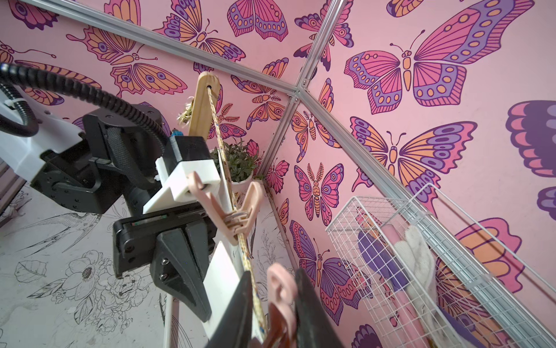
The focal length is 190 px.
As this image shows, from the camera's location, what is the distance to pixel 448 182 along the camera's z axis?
342 millimetres

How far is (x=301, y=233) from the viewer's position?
0.678m

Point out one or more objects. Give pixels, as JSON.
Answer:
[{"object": "string", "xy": [222, 144]}, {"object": "peg", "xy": [281, 295]}]

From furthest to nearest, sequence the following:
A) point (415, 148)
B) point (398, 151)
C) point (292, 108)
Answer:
1. point (292, 108)
2. point (398, 151)
3. point (415, 148)

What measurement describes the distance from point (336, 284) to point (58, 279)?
2.053ft

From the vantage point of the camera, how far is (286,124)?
800 mm

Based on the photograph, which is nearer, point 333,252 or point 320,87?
point 333,252

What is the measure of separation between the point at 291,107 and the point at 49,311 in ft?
2.579

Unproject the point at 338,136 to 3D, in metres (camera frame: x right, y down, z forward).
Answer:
(0.176, -0.085, 0.523)

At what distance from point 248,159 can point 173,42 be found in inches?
14.18

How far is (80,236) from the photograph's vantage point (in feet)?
1.534

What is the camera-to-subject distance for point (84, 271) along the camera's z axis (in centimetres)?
42.5

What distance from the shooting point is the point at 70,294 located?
0.391 meters

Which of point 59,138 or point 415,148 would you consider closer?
point 59,138

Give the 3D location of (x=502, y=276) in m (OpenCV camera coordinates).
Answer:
(0.329, 0.142, 0.280)

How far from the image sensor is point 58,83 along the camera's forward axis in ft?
0.348

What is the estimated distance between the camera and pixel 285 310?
0.265 ft

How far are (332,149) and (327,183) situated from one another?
3.86 inches
